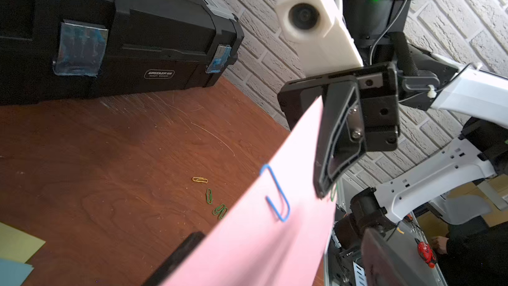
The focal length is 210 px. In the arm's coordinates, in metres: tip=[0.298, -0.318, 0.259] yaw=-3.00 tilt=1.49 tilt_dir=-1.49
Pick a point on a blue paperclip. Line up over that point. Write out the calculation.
Blue paperclip: at (265, 167)
Where the gripper would land: (283, 238)
Error right in the picture ≈ -0.025 m
Error up in the picture ≈ 0.012 m
Picture right, in the arm's axes = (cos(yaw), sin(yaw)) = (cos(-3.00), sin(-3.00)) = (-0.990, -0.141)
Picture up, in the arm's axes = (-sin(yaw), cos(yaw)) = (0.141, -0.990)
Move = error right · picture right + error up · picture up = -0.025 · (-0.990, -0.141) + 0.012 · (0.141, -0.990) = (0.026, -0.008) m
Goal = tip + move = (0.298, -0.318) + (0.026, -0.008) = (0.324, -0.326) m
Distance to move = √(0.026² + (-0.008)²) = 0.027 m
Lined up to begin with (within 0.02 m)? 0.027 ≥ 0.02, so no
